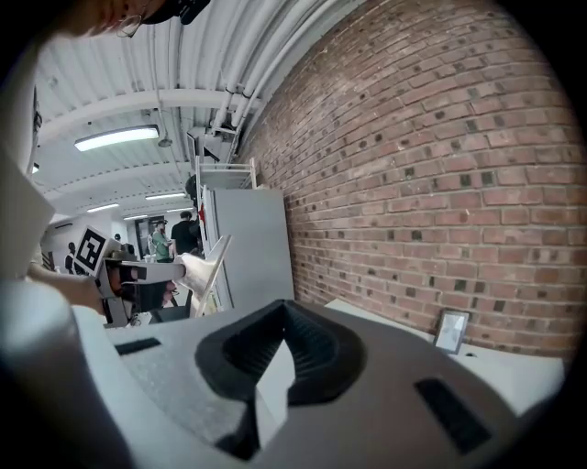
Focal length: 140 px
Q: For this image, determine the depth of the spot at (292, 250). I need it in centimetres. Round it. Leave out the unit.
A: 115
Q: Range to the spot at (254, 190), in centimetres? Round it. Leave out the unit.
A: 90
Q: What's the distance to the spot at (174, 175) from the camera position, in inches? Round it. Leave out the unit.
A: 114
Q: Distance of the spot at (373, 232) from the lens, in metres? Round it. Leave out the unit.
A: 0.56
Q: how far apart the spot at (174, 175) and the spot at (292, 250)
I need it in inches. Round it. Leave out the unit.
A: 153
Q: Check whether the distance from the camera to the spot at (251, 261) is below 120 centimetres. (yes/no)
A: yes
